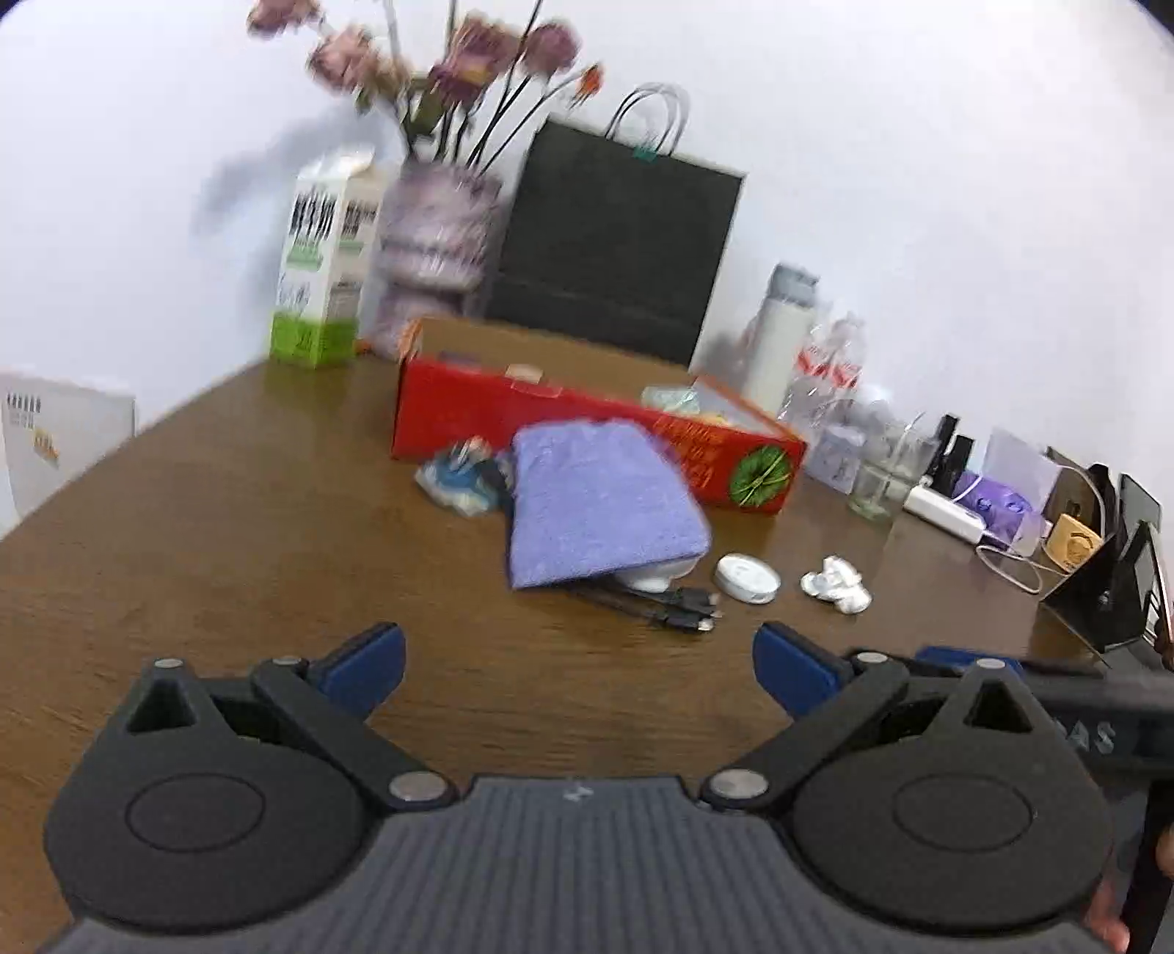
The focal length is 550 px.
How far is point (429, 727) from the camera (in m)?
0.174
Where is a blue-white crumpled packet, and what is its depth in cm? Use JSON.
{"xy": [463, 481], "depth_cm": 32.4}
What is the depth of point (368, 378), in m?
0.506
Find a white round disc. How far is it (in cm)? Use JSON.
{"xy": [747, 578], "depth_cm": 31.5}
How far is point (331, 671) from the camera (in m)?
0.098
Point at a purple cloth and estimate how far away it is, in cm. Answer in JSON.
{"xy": [595, 507], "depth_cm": 28.6}
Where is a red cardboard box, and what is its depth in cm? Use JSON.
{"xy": [470, 412], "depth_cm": 35.2}
